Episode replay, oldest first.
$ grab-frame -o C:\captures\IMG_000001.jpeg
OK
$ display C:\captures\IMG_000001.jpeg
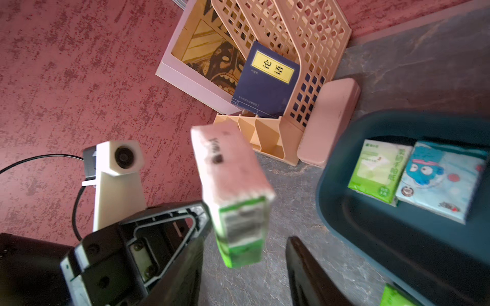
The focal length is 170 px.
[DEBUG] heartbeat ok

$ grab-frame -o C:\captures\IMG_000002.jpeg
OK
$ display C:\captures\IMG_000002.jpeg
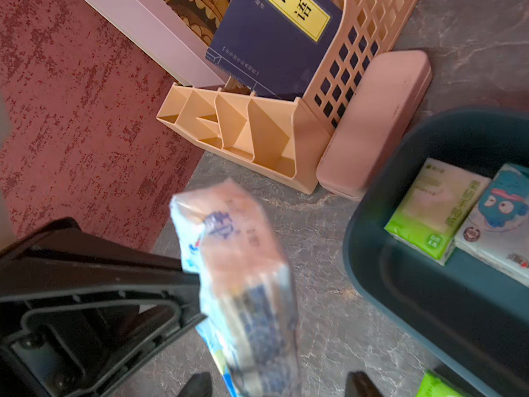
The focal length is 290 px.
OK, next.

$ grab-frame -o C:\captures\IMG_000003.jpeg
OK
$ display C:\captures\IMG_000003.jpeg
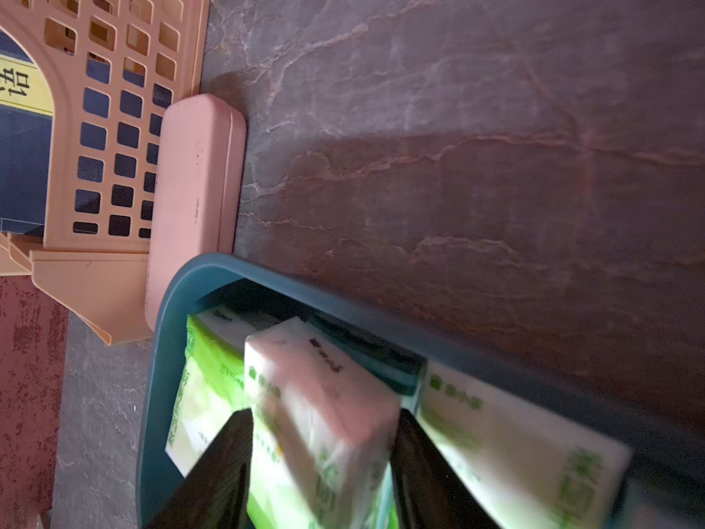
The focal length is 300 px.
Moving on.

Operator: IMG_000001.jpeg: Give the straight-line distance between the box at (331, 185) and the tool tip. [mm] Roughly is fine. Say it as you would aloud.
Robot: two hundred twelve millimetres
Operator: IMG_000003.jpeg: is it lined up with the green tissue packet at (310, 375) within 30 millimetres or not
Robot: yes
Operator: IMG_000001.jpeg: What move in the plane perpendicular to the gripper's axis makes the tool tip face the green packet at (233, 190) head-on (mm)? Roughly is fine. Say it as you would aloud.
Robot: left: four millimetres; up: forty-three millimetres
